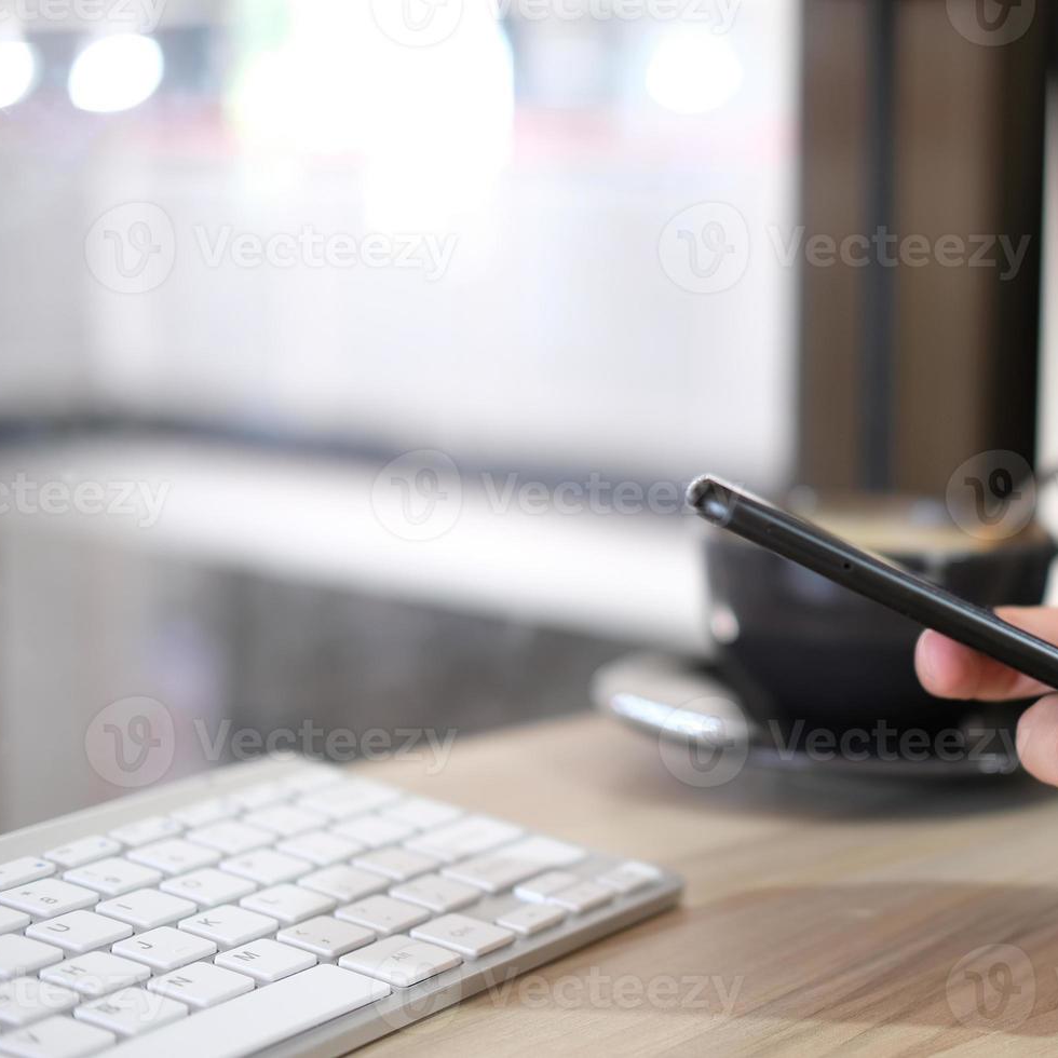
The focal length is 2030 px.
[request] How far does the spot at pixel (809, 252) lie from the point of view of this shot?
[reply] about 85.4 cm
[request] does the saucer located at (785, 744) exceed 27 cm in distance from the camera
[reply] yes
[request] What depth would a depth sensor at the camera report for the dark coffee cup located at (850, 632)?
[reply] about 56.9 cm
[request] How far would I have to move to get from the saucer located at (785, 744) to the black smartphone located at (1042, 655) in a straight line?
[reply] about 15.2 cm
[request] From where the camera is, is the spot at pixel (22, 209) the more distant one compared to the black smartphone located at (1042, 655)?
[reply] yes
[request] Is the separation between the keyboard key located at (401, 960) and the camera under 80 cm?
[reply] yes
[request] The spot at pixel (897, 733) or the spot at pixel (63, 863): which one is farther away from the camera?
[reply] the spot at pixel (897, 733)
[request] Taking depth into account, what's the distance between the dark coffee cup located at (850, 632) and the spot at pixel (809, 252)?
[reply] about 32.1 cm
